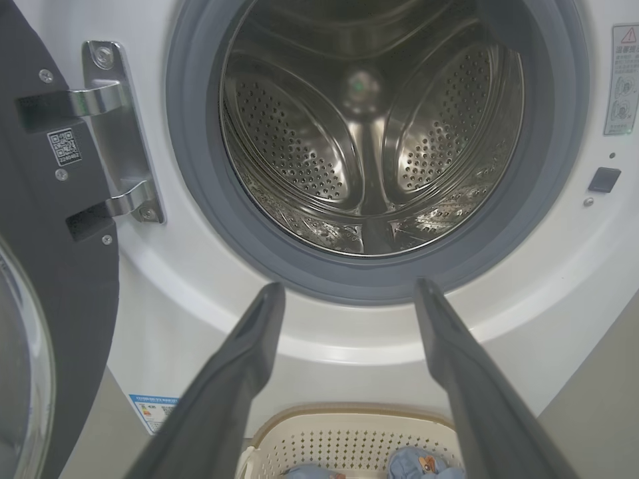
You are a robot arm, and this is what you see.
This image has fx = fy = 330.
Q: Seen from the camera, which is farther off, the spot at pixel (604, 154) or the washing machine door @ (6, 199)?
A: the spot at pixel (604, 154)
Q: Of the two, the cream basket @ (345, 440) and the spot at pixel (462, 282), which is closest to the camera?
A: the spot at pixel (462, 282)
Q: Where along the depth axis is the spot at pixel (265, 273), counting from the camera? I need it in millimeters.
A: roughly 322mm
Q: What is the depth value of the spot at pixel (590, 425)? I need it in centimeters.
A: roughly 50.0cm
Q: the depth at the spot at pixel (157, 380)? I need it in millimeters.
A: roughly 407mm
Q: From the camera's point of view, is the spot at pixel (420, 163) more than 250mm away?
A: yes
